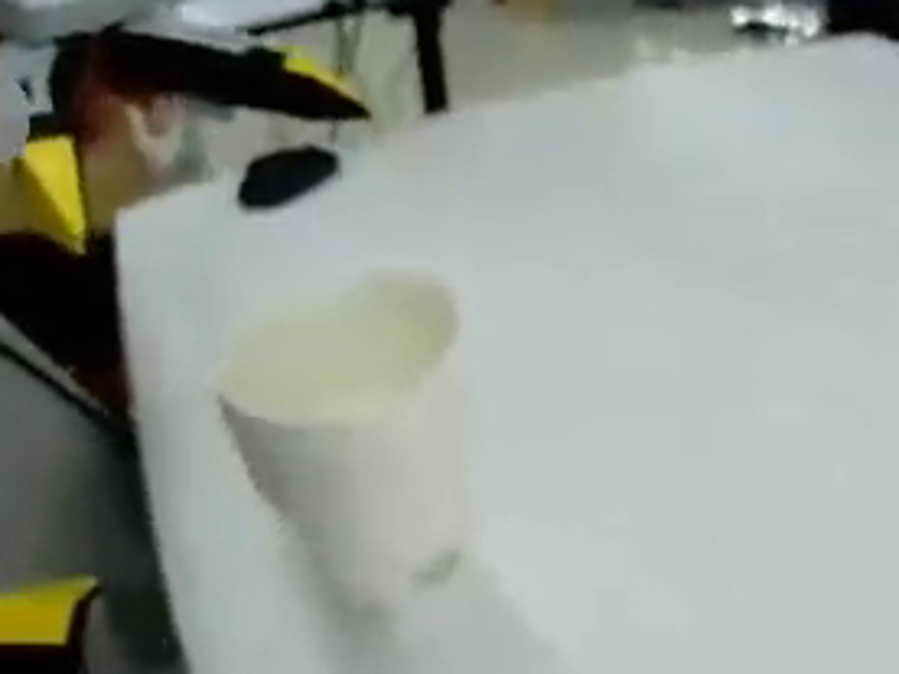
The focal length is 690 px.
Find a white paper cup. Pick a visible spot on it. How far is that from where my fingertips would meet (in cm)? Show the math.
Where the fingertips would meet: pixel (563, 580), depth: about 12.8 cm
White paper cup: pixel (350, 424), depth: about 15.7 cm
Ahead = object depth - fingertip depth = 15.7 - 12.8 = 2.9 cm
Right of the fingertips: about -4.8 cm
Down from the fingertips: about -2.6 cm
Distance = sqrt(ahead^2 + right^2 + down^2) = sqrt(2.9^2 + (-4.8)^2 + (-2.6)^2) = 6.2 cm
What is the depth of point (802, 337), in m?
0.352
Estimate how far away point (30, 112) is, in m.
0.209
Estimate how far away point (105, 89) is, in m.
0.283
